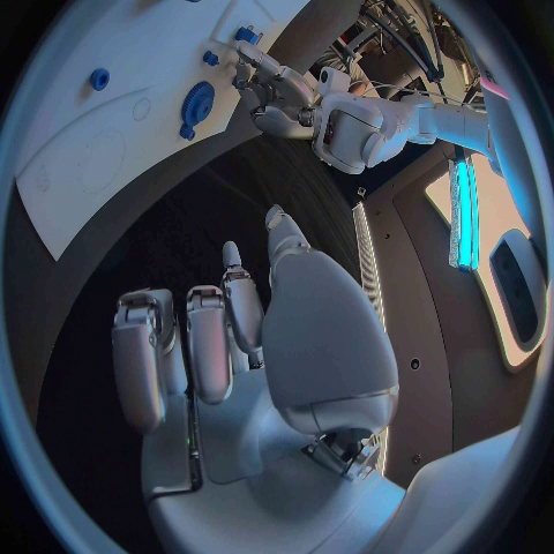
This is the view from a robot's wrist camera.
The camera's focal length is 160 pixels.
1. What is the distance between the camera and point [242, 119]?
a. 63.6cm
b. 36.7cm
b.
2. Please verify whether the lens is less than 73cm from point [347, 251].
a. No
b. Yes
a.
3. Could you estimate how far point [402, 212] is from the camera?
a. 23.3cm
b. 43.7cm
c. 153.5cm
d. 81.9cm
c.
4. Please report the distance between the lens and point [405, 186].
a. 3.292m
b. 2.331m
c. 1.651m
c.
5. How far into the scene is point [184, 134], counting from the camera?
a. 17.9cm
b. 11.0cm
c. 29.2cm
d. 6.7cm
a.
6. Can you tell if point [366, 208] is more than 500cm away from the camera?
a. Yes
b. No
b.
